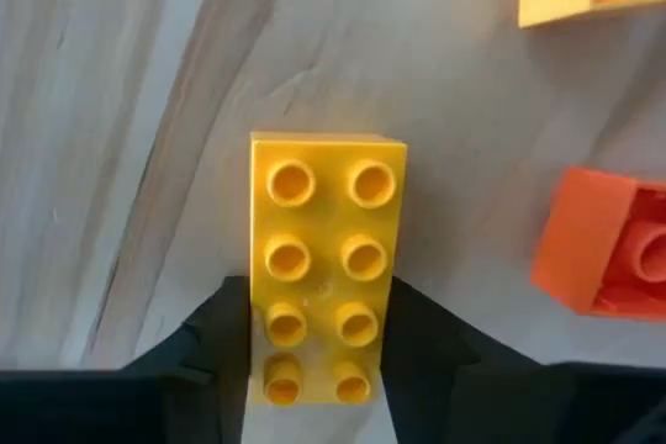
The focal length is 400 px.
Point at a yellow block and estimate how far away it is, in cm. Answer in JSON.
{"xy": [327, 176], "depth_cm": 8.1}
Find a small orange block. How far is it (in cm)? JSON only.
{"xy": [601, 263], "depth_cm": 8.6}
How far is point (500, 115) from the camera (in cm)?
9.8
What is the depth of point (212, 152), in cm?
9.7
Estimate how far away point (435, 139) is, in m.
0.099
